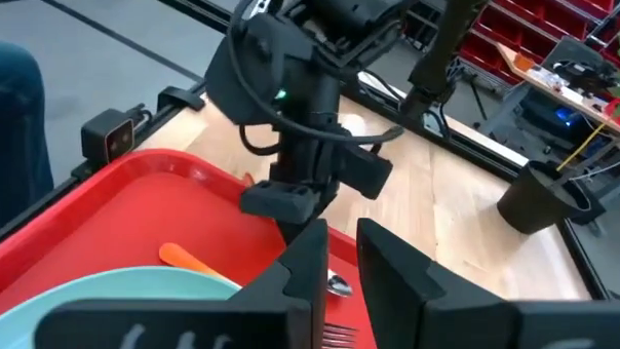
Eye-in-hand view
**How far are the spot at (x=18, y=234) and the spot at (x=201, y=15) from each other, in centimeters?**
56.7 centimeters

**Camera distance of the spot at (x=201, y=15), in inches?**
26.8 inches

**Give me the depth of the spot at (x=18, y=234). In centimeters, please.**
25.5 centimeters

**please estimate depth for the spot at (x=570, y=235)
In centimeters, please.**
62.9 centimeters

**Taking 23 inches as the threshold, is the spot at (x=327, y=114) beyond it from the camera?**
nope

